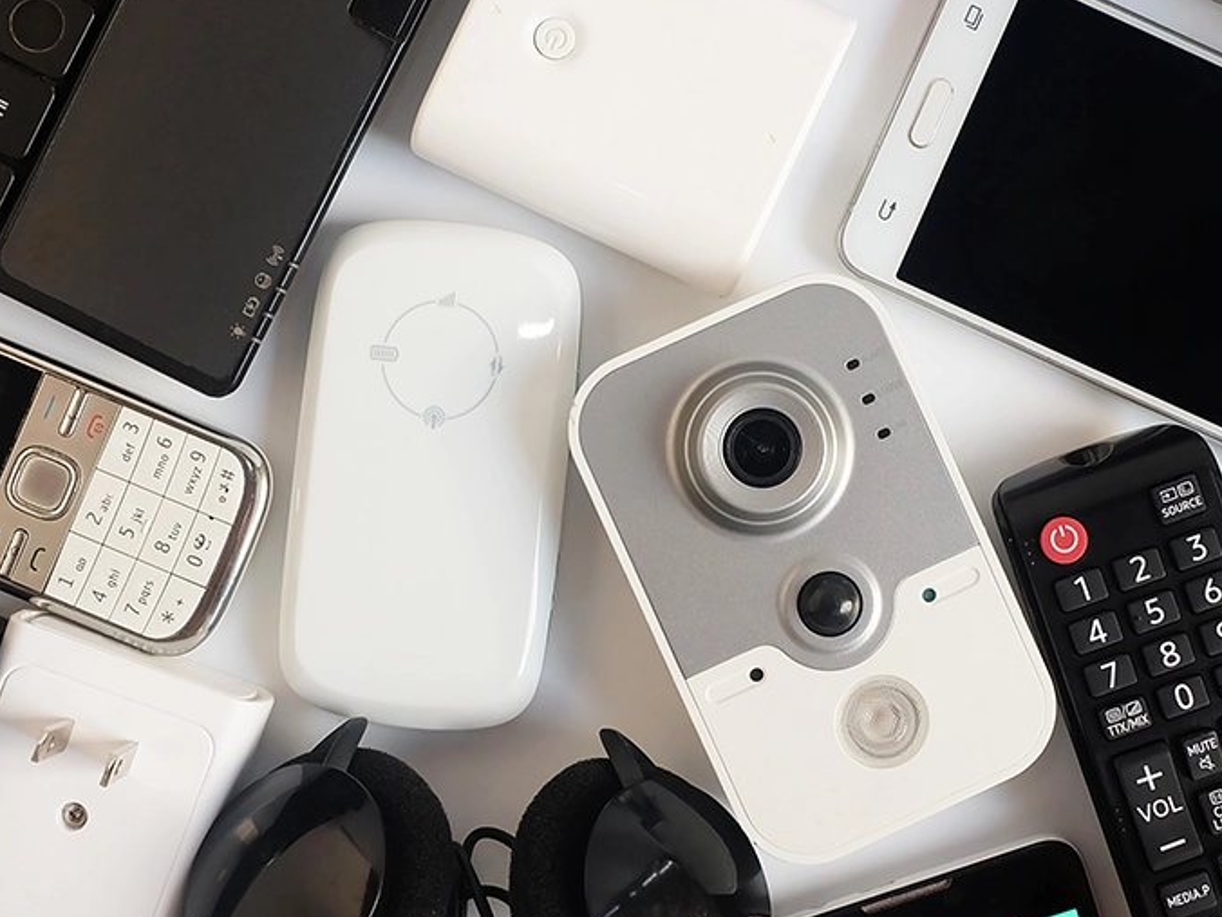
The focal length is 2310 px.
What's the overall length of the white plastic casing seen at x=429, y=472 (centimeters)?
11.4 centimeters
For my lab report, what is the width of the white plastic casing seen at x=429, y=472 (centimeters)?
6.1 centimeters
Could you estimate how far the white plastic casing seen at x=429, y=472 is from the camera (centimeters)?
52.3 centimeters
